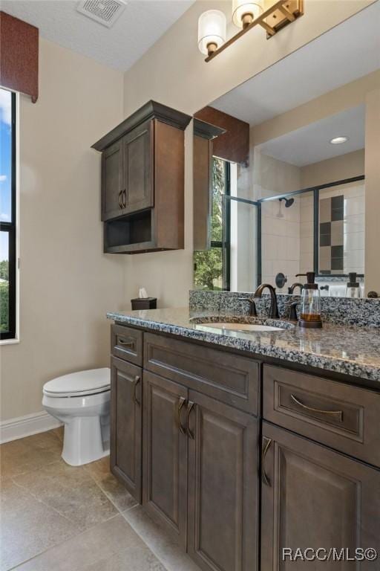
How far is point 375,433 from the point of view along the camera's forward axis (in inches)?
25.9

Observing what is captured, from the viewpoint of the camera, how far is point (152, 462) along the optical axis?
1327 millimetres

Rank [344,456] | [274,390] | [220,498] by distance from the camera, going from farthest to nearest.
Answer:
[220,498], [274,390], [344,456]

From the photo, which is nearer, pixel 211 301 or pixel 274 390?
pixel 274 390

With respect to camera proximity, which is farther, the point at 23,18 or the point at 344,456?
the point at 23,18

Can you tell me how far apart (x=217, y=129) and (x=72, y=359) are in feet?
6.45

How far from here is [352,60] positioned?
1.27 metres

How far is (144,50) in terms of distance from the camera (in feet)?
8.10

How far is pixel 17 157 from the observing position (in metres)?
2.30

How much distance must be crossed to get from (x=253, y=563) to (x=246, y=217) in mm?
1423

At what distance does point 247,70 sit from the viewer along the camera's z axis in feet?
5.55

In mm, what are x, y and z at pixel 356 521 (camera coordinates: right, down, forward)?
(363, 513, 699)

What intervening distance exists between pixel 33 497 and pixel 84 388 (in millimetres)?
565

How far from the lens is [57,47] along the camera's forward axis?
7.93 ft

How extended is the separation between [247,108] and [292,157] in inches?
17.5

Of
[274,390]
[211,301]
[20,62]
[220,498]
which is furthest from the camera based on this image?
[20,62]

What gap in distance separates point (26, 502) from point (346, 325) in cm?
174

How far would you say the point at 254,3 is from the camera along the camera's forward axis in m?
1.49

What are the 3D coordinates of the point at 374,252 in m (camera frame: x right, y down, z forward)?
(0.70, -0.12, 1.21)

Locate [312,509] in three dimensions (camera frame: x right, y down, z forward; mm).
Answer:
(298, 542, 778)

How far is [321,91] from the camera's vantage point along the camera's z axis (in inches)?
54.1

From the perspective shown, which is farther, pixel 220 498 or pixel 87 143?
pixel 87 143

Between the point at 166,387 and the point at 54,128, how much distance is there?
2194mm
